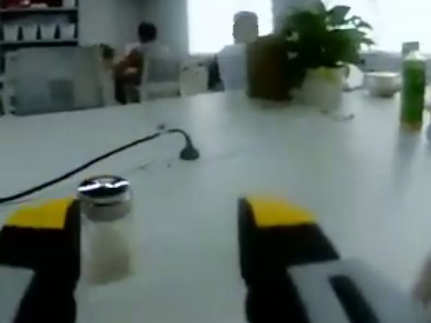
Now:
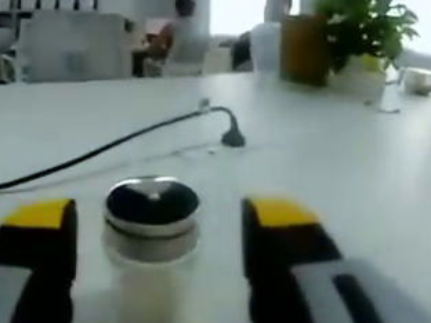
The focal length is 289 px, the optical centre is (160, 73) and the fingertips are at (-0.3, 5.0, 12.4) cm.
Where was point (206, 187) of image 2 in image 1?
[179, 193]
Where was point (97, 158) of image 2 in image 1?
[82, 172]
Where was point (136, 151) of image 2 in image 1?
[114, 165]
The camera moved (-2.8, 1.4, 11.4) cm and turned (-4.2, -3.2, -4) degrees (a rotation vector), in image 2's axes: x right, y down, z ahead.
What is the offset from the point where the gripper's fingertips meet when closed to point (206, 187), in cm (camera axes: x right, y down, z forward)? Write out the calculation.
Same point in image 1: (179, 193)
Lens distortion: too large to triangulate
Depth by eye ≈ 28.8 cm
Right of the camera ≈ 4.9 cm
Down from the camera ≈ 12.1 cm
From the fingertips = (right, down, depth) − fingertips = (4.9, 12.1, 28.8) − (-0.3, 5.0, 12.4) = (5.2, 7.1, 16.4) cm
If I closed now, would that point be between the fingertips? no
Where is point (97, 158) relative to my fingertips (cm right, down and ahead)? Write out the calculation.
Same point in image 1: (82, 172)
Lens distortion: too large to triangulate
Depth by eye ≈ 35.2 cm
Right of the camera ≈ -8.1 cm
Down from the camera ≈ 10.8 cm
From the fingertips = (right, down, depth) − fingertips = (-8.1, 10.8, 35.2) − (-0.3, 5.0, 12.4) = (-7.8, 5.8, 22.8) cm
If I closed now, would that point be between the fingertips? no
